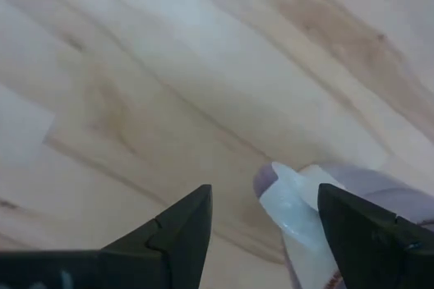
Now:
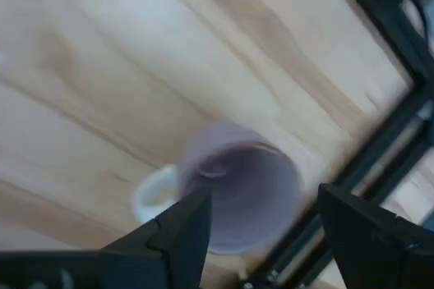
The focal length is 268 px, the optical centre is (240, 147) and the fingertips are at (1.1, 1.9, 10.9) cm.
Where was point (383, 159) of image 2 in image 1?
out of view
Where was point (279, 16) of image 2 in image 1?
[388, 37]
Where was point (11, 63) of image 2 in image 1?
[61, 125]
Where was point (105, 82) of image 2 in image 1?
[164, 138]
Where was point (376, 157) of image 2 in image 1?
out of view
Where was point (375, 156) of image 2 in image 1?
out of view
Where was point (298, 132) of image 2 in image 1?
[411, 185]
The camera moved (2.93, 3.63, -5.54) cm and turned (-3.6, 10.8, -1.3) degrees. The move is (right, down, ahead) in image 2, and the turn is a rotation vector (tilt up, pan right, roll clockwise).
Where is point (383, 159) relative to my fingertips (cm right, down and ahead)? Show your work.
In image 1: out of view, so can't triangulate
Depth ≈ 32.0 cm
Right of the camera ≈ 17.3 cm
Down from the camera ≈ 1.4 cm
From the fingertips = (right, down, depth) - fingertips = (17.3, 1.4, 32.0) - (1.1, 1.9, 10.9) = (16.2, -0.5, 21.1) cm
Between the fingers? no
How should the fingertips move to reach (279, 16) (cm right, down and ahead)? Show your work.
In image 1: (388, 37)
Lens distortion: small
Corrected for the turn = (388, 37) rotated by (3.6, -10.8, 1.3) degrees = (333, 29)
Disparity in x = 333 - 279 = 54 px
Pixels from centre = 333 - 240 = 93 px
Depth = (focal length · move right - pixels from centre · move ahead) / disparity = (268 · 2.93 - 93 · (-5.54)) / 54 = (785.24 - (-515.22)) / 54 = 1300.46 / 54 = 24.1 cm
Right of the camera ≈ 3.6 cm
Down from the camera ≈ -11.9 cm
From the fingertips = (right, down, depth) - fingertips = (3.6, -11.9, 24.1) - (1.1, 1.9, 10.9) = (2.5, -13.8, 13.2) cm
Between the fingers? no
